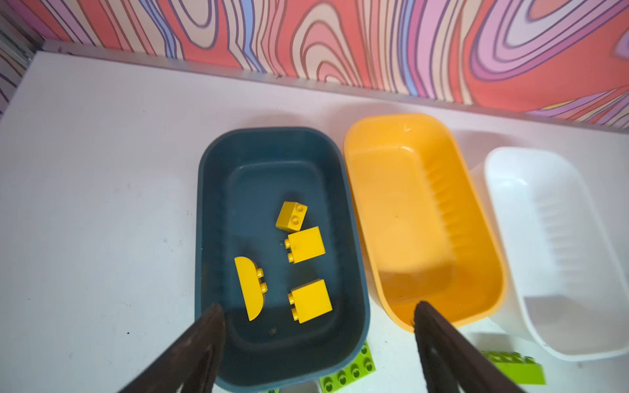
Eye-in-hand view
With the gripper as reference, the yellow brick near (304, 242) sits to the left.
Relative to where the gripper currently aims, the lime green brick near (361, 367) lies 0.052m to the right and 0.186m down.
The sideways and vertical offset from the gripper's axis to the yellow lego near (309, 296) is 0.006m to the left and 0.118m down.
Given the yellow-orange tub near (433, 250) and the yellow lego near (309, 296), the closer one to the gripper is the yellow lego.
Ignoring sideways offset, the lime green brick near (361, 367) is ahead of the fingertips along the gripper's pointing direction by 0.076m.
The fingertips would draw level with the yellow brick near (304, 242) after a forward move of 0.148m.
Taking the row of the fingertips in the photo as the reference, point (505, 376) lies below it.
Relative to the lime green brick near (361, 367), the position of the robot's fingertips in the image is higher.
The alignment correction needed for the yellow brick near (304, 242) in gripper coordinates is 0.011m to the left and 0.078m down.
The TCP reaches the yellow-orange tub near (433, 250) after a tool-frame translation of 0.171m to the right, 0.122m down and 0.185m forward.
